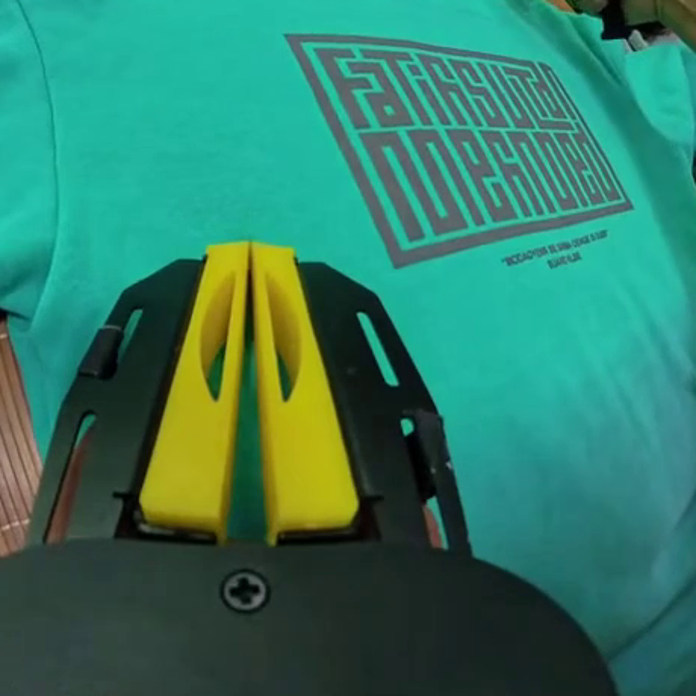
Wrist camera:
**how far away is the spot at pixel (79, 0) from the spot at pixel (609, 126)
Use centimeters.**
Roughly 45.7 cm.

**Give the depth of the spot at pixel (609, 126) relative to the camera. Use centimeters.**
Around 35.1 cm.

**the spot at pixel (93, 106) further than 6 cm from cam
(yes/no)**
yes

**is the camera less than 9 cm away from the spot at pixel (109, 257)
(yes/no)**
no

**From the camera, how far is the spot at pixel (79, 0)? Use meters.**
The depth is 0.139 m.

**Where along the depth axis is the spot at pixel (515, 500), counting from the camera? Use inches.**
The depth is 7.7 in.

